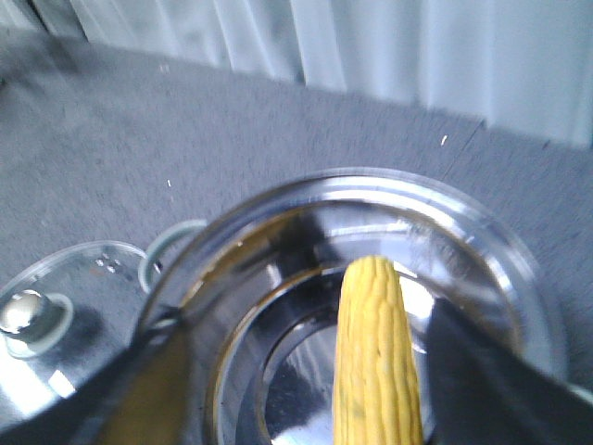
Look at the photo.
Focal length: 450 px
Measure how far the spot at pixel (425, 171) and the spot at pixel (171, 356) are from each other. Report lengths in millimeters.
My estimate is 440mm.
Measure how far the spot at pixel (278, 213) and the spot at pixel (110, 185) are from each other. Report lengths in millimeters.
My estimate is 384mm.
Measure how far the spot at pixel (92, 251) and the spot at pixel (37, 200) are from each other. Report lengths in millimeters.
My estimate is 179mm.
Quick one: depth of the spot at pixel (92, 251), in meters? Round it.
Roughly 0.54m.
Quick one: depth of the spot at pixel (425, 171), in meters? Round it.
Roughly 0.49m from the viewpoint.
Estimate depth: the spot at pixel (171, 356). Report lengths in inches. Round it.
4in, roughly.
